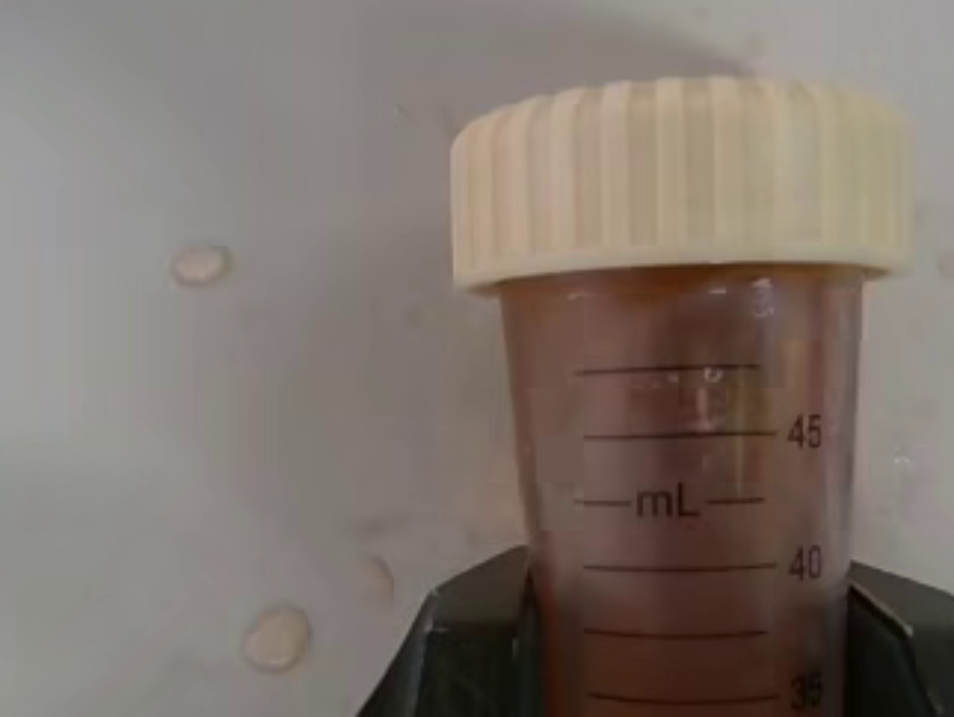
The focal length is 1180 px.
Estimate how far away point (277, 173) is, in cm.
11.0
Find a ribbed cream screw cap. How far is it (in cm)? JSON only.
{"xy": [712, 167], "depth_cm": 7.7}
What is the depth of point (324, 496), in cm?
11.2
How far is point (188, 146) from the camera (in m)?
0.111
